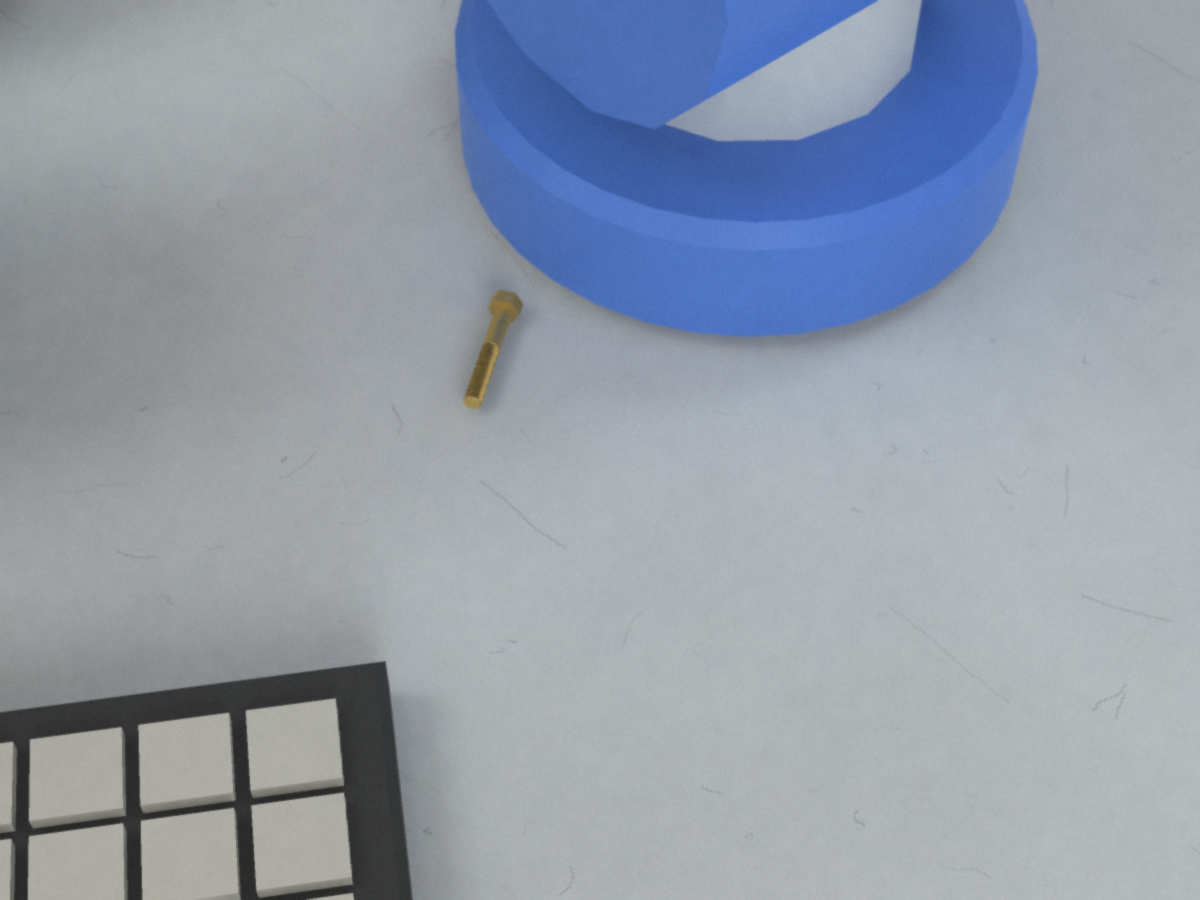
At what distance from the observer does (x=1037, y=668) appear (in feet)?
1.267

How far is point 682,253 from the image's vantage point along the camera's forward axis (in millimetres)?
413

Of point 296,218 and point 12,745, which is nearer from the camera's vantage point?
point 12,745

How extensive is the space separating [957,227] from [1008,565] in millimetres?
76

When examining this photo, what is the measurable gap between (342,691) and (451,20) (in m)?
0.199

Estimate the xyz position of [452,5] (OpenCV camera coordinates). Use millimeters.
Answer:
(-37, -110, 501)

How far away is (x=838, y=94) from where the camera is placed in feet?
1.372

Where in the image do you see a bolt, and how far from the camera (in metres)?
[492,344], 0.429 metres

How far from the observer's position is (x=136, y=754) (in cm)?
35.9

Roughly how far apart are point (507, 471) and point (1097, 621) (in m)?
0.121

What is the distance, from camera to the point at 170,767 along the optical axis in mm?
354

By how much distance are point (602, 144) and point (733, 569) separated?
0.094 meters

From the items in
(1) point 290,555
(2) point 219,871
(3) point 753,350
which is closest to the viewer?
(2) point 219,871

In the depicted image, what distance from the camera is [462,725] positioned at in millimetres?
379

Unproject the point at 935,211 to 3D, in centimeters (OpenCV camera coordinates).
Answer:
(6.9, -4.9, 41.8)

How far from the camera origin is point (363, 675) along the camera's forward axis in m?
0.369

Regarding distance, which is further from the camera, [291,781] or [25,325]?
[25,325]

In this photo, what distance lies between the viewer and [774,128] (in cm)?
42.0
